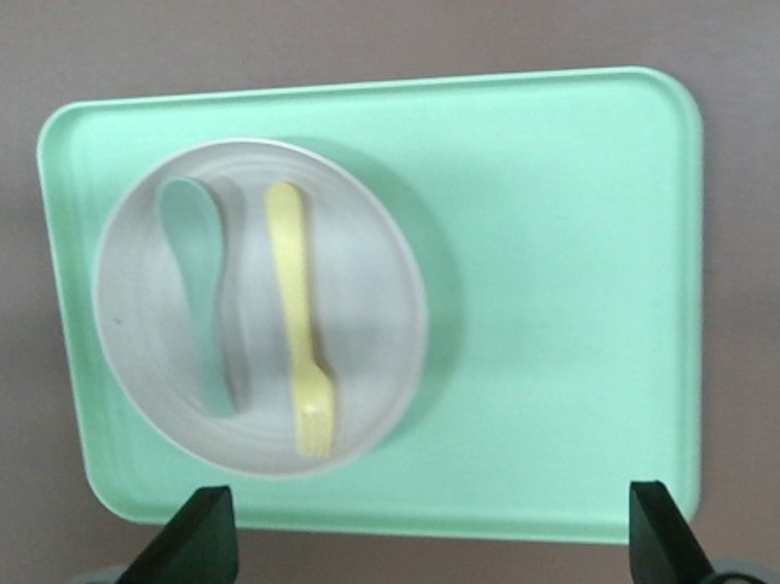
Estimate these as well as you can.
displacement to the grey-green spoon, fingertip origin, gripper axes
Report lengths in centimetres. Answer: left by 15.0, up by 5.3 and forward by 22.5
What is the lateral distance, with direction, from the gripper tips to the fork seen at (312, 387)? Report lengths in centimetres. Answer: left by 8.4
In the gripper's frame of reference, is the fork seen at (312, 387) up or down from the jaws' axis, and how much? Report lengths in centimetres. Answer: down by 4.7
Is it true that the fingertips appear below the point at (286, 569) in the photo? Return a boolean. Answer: false
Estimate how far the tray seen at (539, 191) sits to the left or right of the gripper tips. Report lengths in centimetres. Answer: right by 4.7
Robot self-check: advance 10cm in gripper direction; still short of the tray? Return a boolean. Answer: true
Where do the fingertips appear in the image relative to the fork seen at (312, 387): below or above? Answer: below
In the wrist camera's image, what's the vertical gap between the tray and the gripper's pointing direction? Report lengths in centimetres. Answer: up by 6.8
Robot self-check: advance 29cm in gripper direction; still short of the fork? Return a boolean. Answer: false
